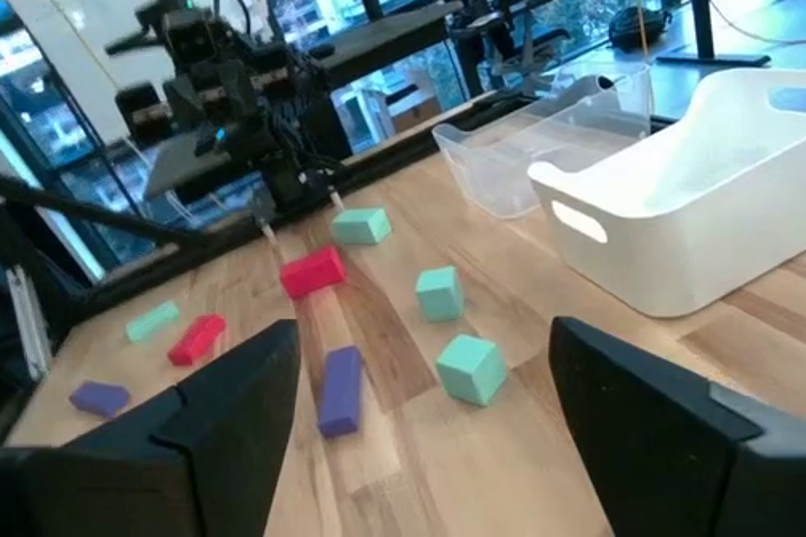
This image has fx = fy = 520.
> With y measured upward from the image's bottom edge, is the y of the red block located at x=316, y=271 less than the y of the purple bar block located at x=342, y=383?
no
> If a waterline drawn on the image rose steadily from its bottom edge, which of the red block located at x=316, y=271 or the purple bar block located at x=342, y=383 would it reach last?
the red block
